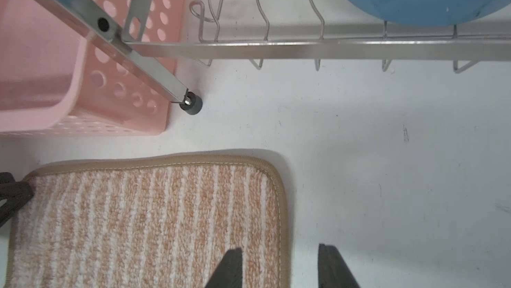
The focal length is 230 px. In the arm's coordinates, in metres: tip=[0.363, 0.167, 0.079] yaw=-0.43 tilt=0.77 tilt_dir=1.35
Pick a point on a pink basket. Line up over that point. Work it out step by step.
Pink basket: pixel (11, 75)
Where the gripper would land: (274, 229)
Gap right in the picture ≈ -0.276 m
Gap up in the picture ≈ 0.131 m
Picture right, in the arm's axes = (cos(yaw), sin(yaw)) = (cos(-0.43), sin(-0.43)) = (0.909, -0.417)
Picture up, in the arm's axes = (-sin(yaw), cos(yaw)) = (0.417, 0.909)
Move = gap right * picture right + gap up * picture up = -0.276 * (0.909, -0.417) + 0.131 * (0.417, 0.909) = (-0.196, 0.234) m
Goal = tip + move = (0.363, 0.167) + (-0.196, 0.234) = (0.167, 0.401) m
Distance to move = sqrt((-0.196)^2 + 0.234^2) = 0.305 m
Lined up already (within 0.02 m)? 0.305 >= 0.02, so no
